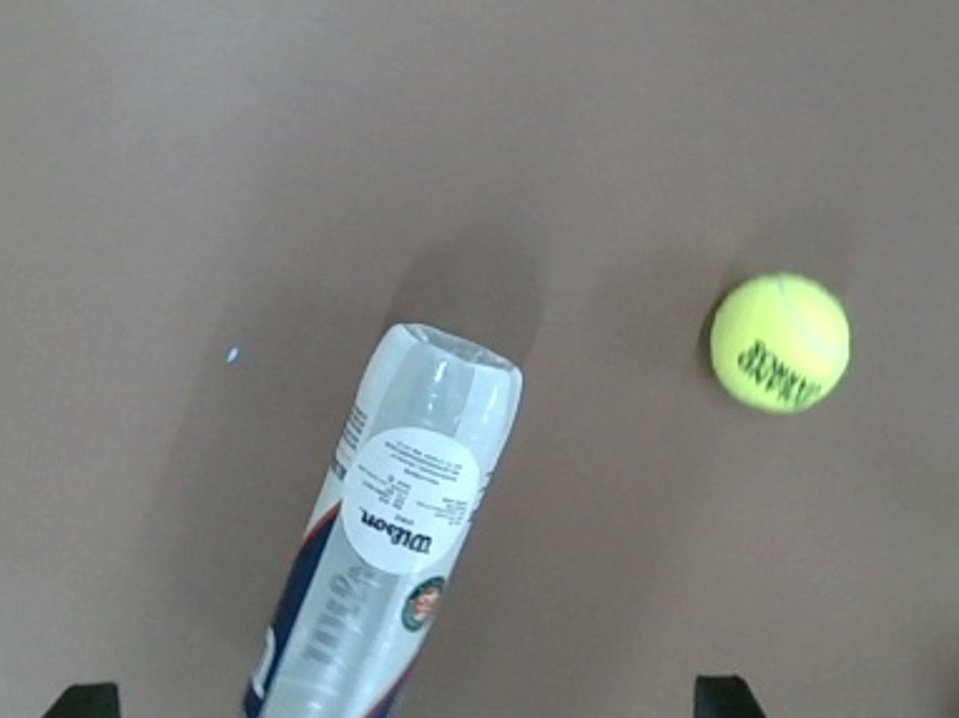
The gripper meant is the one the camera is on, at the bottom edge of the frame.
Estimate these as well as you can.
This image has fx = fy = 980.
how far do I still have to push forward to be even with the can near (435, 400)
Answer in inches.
Approx. 10.7 inches

